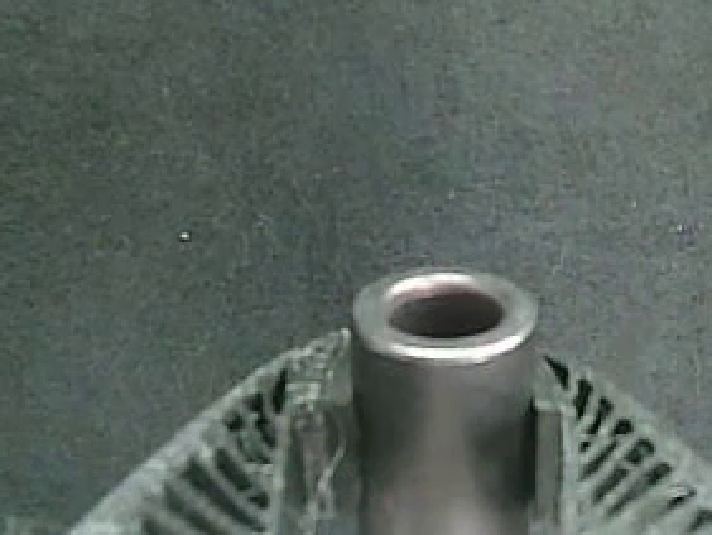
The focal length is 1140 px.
Of the upright sleeve at x=448, y=483 and the spot at pixel x=175, y=528, which lies nearer to the camera? spot at pixel x=175, y=528
Estimate, in the real 3D scene, the distance from the upright sleeve at x=448, y=483 to the spot at pixel x=178, y=498. Use inches. Just the number. 1.2
Tell me how far it is between the spot at pixel x=3, y=66 and the spot at pixel x=319, y=160. Use inches. Just the number. 2.7
